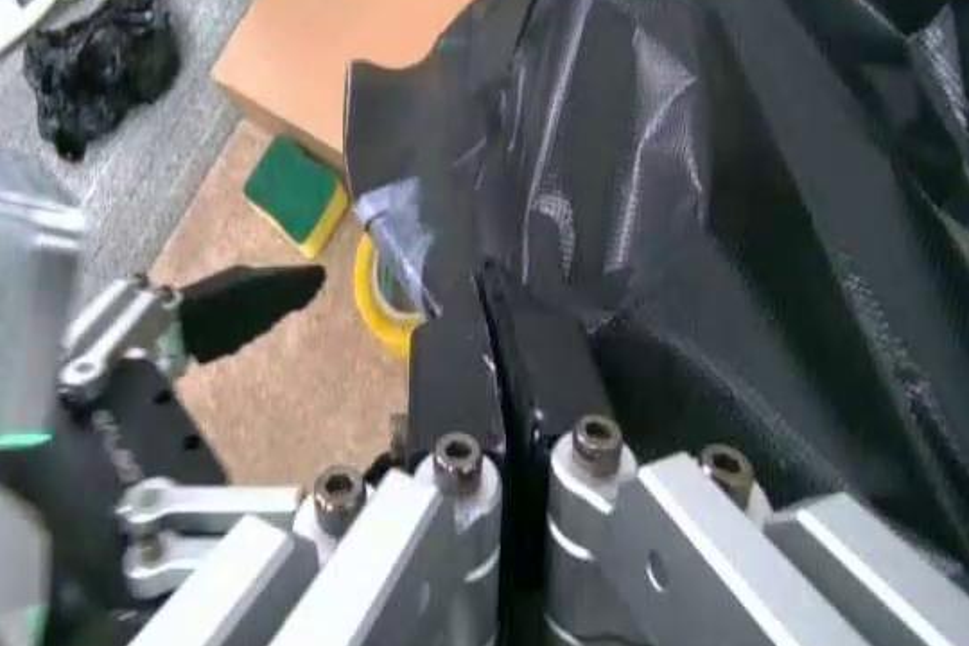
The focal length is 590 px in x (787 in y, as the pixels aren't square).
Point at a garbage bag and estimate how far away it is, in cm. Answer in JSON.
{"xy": [112, 61], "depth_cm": 76.4}
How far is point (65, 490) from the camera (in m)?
0.142
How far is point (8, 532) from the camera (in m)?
0.127
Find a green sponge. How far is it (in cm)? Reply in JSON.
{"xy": [298, 192], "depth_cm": 60.8}
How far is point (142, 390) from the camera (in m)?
0.172
